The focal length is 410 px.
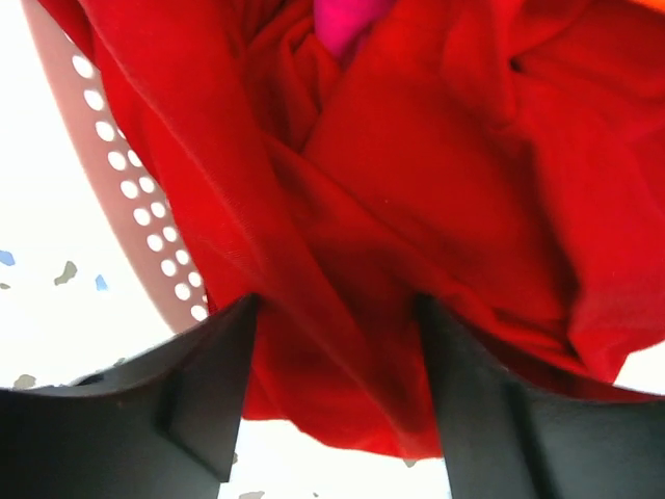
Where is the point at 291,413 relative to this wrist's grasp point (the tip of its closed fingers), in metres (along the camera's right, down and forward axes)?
(-0.018, 0.043, 0.007)

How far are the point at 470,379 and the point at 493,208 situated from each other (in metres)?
0.05

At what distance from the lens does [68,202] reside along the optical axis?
22.7 centimetres

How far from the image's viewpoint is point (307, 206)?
0.383 ft

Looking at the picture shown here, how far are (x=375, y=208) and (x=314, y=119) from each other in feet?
0.11

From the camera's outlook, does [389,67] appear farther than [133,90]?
No

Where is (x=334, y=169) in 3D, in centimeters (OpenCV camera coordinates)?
(-0.2, -2.4, 11.6)

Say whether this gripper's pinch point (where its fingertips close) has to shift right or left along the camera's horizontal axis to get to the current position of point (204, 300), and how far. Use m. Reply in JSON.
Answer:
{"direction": "left", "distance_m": 0.060}

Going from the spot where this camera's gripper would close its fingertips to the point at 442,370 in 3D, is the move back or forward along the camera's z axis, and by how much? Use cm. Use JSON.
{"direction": "back", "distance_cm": 3.2}

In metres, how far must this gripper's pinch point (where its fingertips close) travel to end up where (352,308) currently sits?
0.02

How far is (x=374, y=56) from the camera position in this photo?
0.11 m

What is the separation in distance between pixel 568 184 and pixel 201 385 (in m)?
0.10

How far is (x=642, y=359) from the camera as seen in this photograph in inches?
10.47

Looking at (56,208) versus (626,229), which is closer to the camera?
(626,229)

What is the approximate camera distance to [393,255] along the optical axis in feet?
0.40

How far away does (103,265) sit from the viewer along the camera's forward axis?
0.779 ft

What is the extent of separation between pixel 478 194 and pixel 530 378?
0.174 ft

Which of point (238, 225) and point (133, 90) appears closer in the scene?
point (238, 225)

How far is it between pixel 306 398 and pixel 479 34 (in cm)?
12.8

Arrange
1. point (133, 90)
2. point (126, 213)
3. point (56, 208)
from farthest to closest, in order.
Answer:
point (56, 208) > point (126, 213) > point (133, 90)

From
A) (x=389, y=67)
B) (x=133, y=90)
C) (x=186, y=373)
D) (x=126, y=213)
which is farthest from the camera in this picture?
(x=126, y=213)

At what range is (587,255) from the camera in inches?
3.94

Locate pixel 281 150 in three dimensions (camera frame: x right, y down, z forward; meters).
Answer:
(-0.016, -0.029, 0.112)

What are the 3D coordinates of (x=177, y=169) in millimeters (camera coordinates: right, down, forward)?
(-55, -29, 136)

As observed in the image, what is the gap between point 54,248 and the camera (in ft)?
0.77

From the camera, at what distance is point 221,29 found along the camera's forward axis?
9.7 cm

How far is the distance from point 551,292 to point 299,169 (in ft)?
0.26
